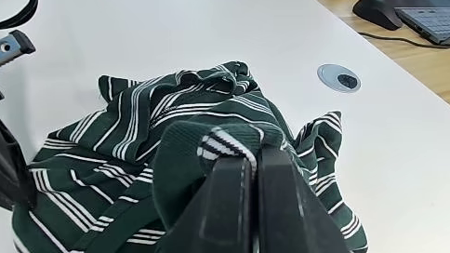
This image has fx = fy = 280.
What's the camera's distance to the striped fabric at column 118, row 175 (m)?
That's 0.208 meters.
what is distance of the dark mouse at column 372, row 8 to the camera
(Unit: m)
0.569 meters or so.
